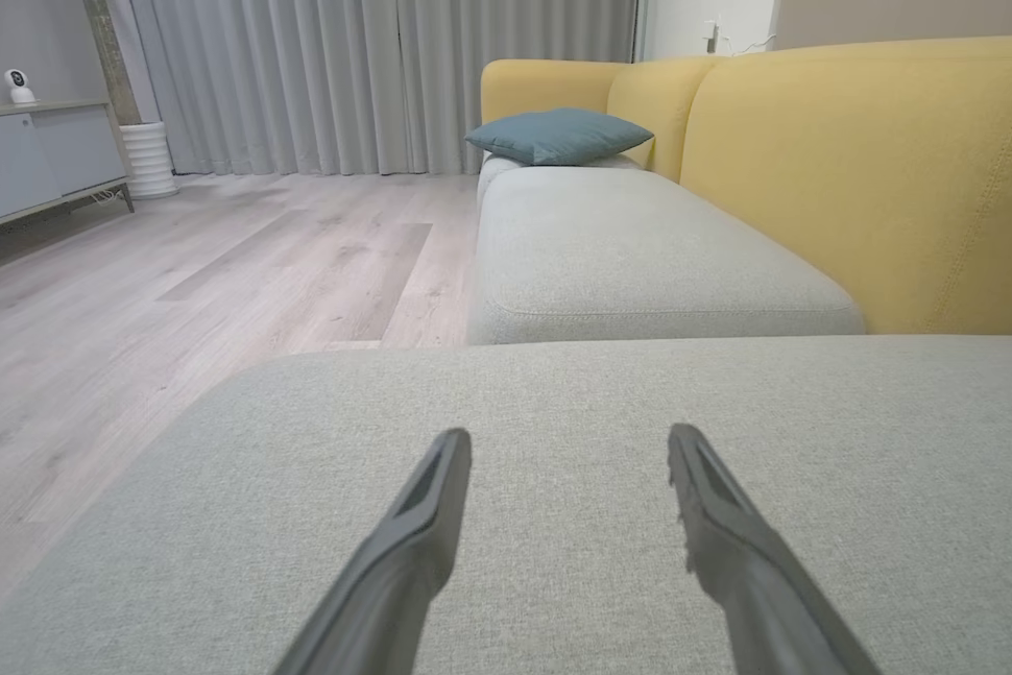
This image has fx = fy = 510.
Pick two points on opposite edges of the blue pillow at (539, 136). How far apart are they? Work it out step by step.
Actual size ≈ 65.1 cm
Edge pixels: (466, 136), (652, 136)
Apparent size = 652 - 466 = 186 px
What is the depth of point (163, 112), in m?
3.114
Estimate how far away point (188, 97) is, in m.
3.090
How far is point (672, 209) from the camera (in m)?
1.037
